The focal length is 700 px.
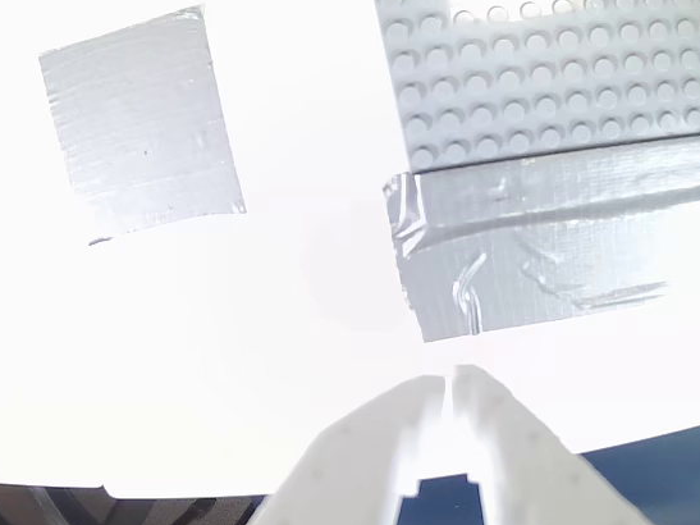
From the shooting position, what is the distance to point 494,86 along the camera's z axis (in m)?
0.165

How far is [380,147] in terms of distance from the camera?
0.580 ft

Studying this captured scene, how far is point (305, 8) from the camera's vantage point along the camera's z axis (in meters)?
0.164

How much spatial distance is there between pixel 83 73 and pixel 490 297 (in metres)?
0.132

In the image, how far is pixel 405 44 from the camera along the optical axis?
164 millimetres

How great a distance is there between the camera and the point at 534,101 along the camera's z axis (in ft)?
0.543

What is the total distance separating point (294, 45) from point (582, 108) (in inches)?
2.94

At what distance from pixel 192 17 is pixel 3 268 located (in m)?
0.108

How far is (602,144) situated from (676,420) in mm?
100

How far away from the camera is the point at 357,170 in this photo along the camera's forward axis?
7.09 inches

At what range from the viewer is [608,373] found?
0.644 ft

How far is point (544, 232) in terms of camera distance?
180 millimetres

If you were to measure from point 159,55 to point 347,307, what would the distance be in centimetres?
8.8

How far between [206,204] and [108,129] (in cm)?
3.6

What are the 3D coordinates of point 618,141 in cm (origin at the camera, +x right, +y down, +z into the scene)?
(7.0, -3.1, 16.7)

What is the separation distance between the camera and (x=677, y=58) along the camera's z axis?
155 mm

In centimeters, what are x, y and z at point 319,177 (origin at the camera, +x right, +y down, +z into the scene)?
(-0.8, -2.2, 18.2)

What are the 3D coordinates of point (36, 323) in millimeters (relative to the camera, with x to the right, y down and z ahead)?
(-107, 21, 213)

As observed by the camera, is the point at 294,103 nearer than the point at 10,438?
Yes

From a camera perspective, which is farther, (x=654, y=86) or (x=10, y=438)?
(x=10, y=438)

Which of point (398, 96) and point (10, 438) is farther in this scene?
point (10, 438)
